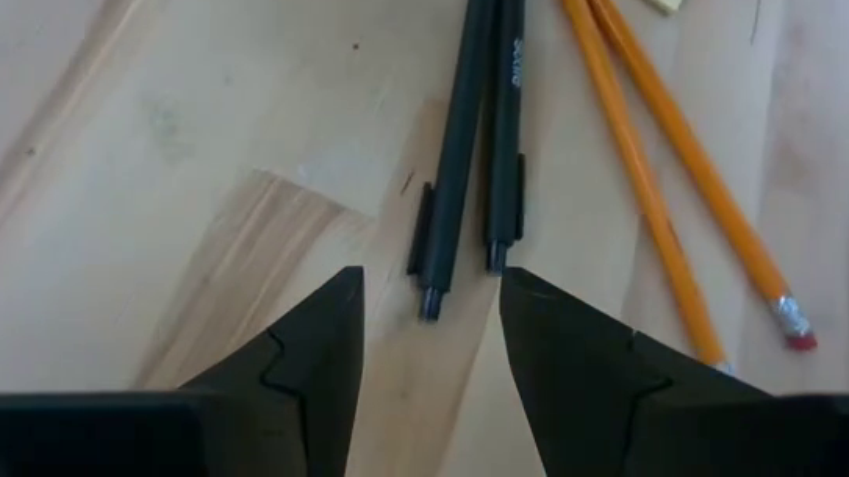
If this photo were printed across a two-page spread, which page would the orange pencil @ x=757, y=263 be on, right or left?
right

In image terms, which way, left or right, should the gripper shift to go from the dark pen @ x=441, y=205 over to the orange pencil @ x=757, y=263?
right

